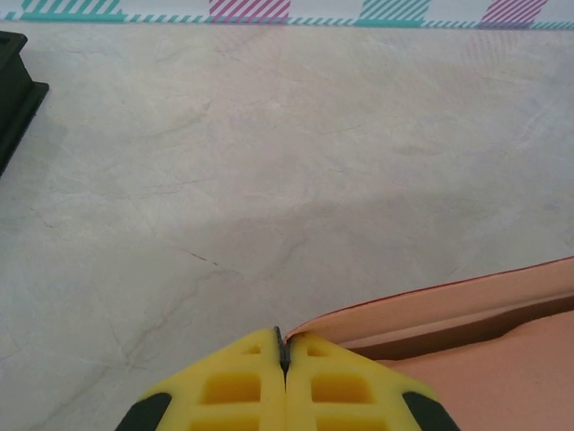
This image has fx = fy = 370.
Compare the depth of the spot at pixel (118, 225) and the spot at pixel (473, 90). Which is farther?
the spot at pixel (473, 90)
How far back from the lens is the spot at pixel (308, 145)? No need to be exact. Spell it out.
twenty-nine centimetres
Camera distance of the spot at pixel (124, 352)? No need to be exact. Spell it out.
nineteen centimetres
